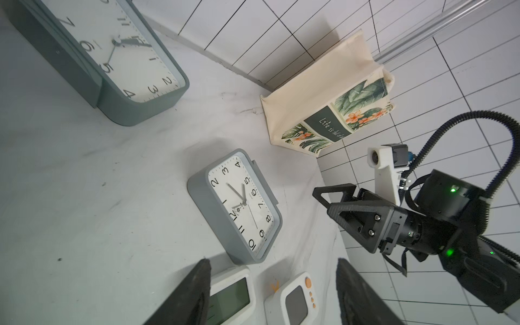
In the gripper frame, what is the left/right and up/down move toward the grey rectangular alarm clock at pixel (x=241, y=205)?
left by 4.1 centimeters, down by 9.2 centimeters
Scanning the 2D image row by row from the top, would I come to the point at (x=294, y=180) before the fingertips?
yes
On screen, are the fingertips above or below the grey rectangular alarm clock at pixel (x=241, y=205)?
below
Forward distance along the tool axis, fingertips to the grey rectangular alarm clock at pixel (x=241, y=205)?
15.9 centimeters
